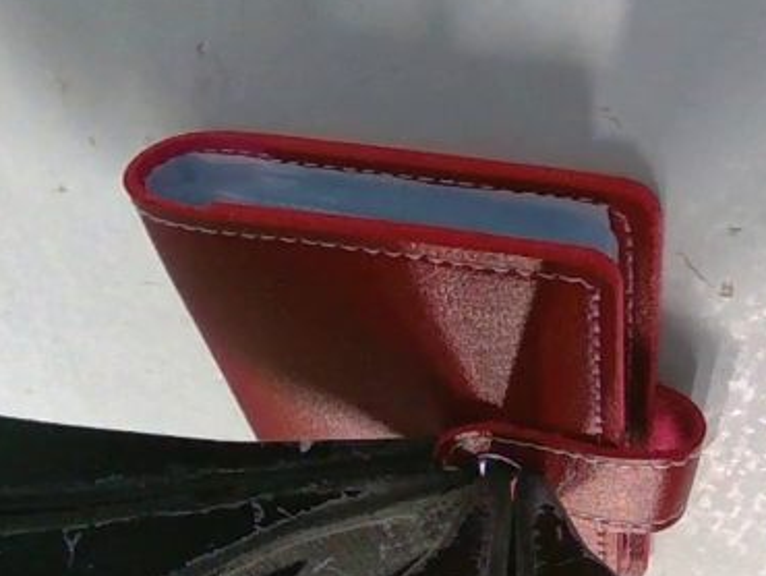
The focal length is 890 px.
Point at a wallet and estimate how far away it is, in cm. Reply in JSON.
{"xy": [421, 291], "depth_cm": 12.4}
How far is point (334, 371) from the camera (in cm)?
14.5
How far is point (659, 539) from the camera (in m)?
0.185
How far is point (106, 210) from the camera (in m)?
0.157
